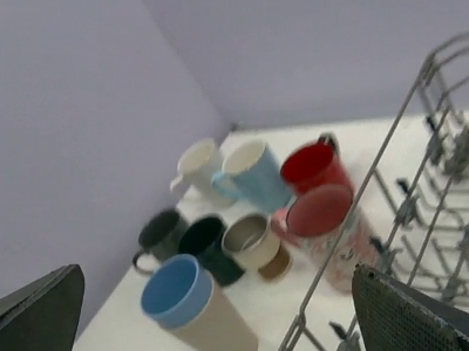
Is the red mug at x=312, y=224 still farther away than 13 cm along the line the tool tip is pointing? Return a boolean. true
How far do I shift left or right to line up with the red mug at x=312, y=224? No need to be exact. 11 cm to the right
